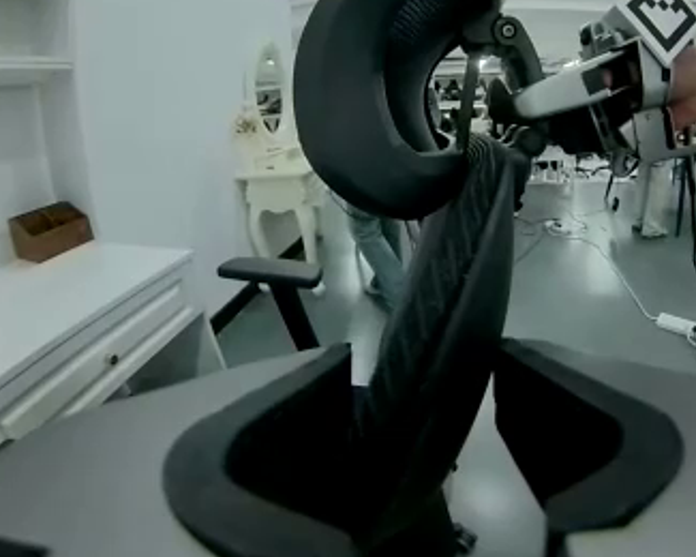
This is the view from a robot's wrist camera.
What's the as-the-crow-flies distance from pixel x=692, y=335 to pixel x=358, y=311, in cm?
Straight line: 178 cm.
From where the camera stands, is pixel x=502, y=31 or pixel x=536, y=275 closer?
Going with pixel x=502, y=31.
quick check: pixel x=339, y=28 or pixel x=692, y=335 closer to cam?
Pixel x=339, y=28, it seems.
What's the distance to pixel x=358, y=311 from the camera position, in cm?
Looks like 195 cm.
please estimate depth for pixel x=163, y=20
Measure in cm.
It's about 105 cm away.
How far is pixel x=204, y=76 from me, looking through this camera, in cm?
Looks like 143 cm.
